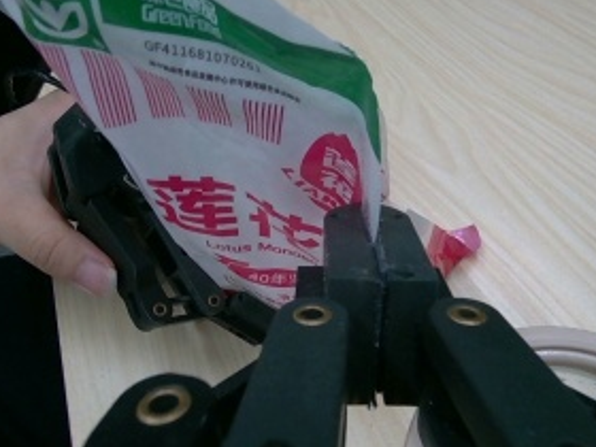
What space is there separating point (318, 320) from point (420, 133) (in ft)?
0.82

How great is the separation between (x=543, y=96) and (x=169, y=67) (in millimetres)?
290

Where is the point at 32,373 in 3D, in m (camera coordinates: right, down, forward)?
(-0.161, 0.091, 0.291)

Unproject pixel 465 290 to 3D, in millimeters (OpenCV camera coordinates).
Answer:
(83, 33, 227)

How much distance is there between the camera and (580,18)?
0.35 meters

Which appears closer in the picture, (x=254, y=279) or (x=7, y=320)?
(x=254, y=279)

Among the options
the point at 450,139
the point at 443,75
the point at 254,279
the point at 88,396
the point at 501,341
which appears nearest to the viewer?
the point at 501,341

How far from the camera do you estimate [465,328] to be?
0.07m

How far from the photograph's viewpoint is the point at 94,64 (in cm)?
11.4

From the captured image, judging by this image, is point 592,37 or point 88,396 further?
point 592,37

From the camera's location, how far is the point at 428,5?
0.40 m

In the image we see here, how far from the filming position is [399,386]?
8.0 cm

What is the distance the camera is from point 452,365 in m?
0.06

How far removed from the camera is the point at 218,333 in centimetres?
23.4

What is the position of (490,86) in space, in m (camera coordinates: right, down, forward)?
(0.137, -0.098, 0.319)

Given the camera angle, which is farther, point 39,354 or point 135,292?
point 39,354

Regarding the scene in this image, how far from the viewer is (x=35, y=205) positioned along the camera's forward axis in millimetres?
197

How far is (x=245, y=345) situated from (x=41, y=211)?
0.11 m

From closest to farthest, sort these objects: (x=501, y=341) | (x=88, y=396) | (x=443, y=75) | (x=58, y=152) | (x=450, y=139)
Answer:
(x=501, y=341), (x=58, y=152), (x=88, y=396), (x=450, y=139), (x=443, y=75)

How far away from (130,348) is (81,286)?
0.06 m

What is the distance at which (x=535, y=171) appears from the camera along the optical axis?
0.27 metres

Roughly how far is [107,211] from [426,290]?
14.4cm

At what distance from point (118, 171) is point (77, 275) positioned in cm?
4.6
